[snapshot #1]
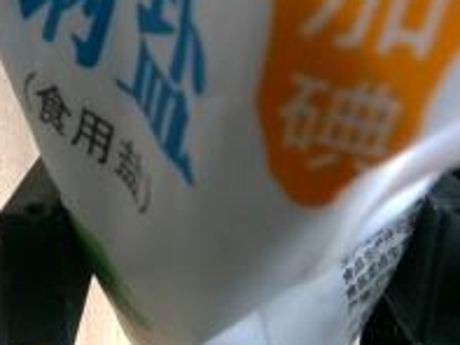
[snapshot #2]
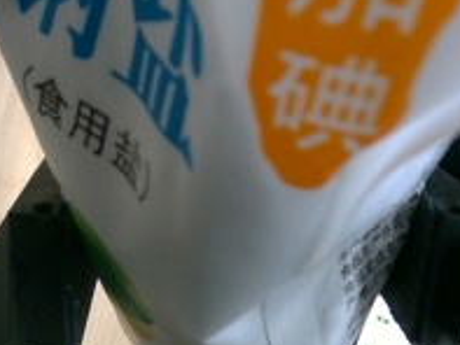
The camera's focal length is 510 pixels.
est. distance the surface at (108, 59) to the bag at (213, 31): 0.6 inches.
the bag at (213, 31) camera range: 2.1 inches.
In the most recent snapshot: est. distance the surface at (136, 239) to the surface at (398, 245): 1.7 inches.
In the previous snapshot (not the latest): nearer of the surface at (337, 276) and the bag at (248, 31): The bag at (248, 31).
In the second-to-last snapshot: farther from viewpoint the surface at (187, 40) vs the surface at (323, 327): The surface at (323, 327).
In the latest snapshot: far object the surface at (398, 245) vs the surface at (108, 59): The surface at (398, 245).
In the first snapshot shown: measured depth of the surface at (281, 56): 1.8 inches.
